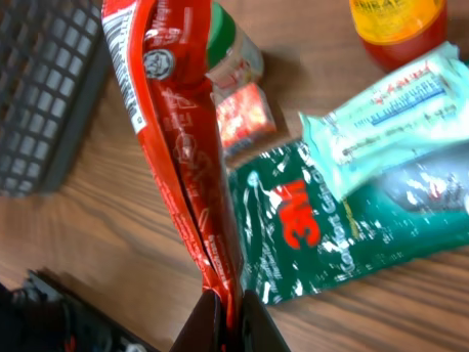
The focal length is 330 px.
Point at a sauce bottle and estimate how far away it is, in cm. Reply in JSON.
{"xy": [399, 25], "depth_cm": 22.5}
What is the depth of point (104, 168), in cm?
49.4
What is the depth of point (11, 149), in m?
0.481
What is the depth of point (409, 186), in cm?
23.7
